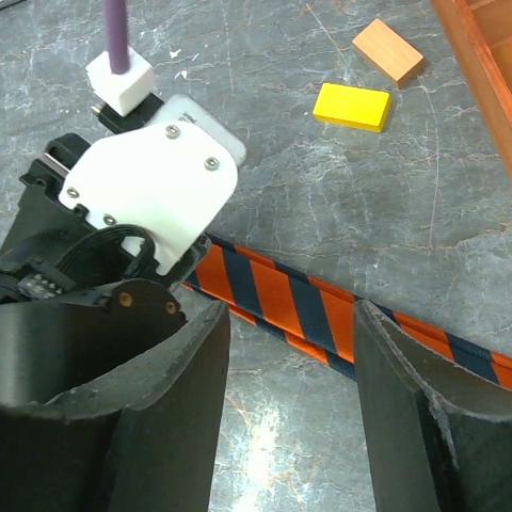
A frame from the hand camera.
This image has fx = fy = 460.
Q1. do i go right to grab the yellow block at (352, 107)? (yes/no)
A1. yes

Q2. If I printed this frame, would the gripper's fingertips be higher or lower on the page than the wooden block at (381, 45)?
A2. lower

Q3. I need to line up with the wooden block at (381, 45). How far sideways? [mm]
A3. right 62

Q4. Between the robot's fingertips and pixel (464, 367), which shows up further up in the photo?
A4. the robot's fingertips

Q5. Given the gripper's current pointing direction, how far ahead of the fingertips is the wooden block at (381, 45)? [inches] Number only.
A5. 9.4

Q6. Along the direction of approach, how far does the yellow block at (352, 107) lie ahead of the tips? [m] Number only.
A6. 0.203

